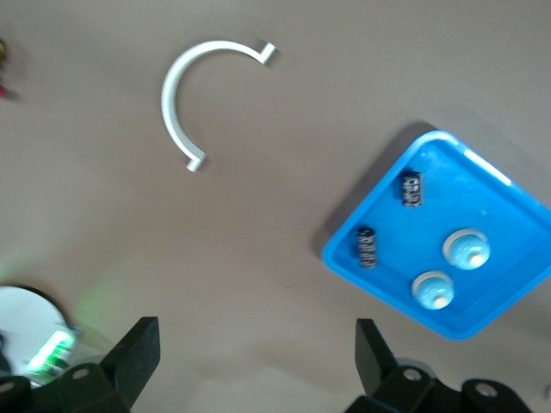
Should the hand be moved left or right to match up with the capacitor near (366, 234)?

right

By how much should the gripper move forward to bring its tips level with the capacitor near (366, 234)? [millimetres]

346

